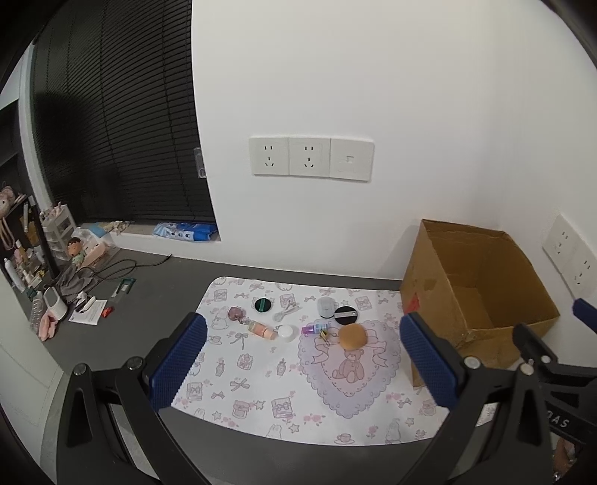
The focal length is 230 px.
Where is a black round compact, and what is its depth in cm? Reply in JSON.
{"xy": [345, 315], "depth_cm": 51.8}
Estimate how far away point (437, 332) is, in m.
0.324
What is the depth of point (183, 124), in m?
0.462
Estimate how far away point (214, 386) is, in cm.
38.6
